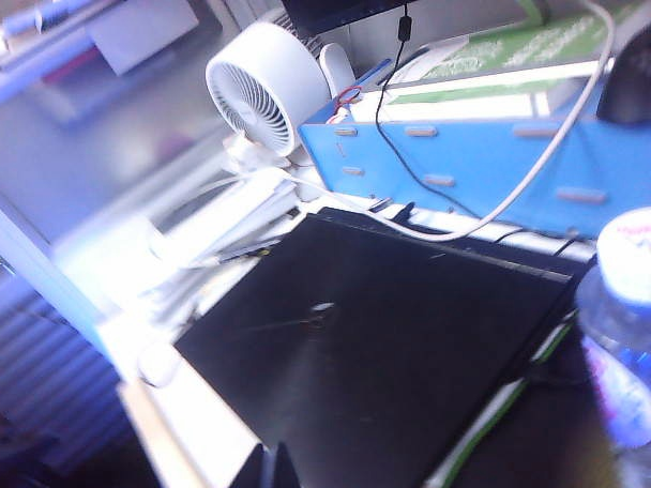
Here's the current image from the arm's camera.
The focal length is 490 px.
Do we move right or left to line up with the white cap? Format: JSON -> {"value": "right"}
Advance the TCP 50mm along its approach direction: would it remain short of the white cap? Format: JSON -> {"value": true}
